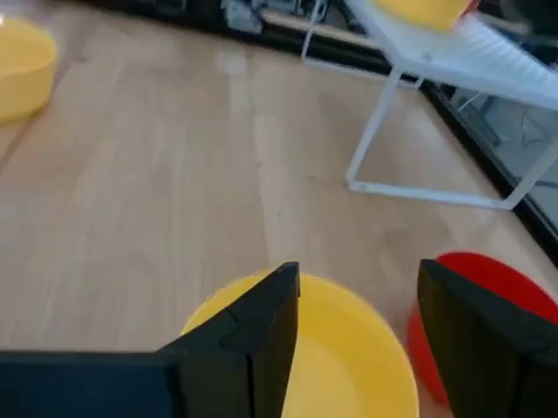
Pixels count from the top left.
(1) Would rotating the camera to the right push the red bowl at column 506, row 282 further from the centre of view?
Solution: no
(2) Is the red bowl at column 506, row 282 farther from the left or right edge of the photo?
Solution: left
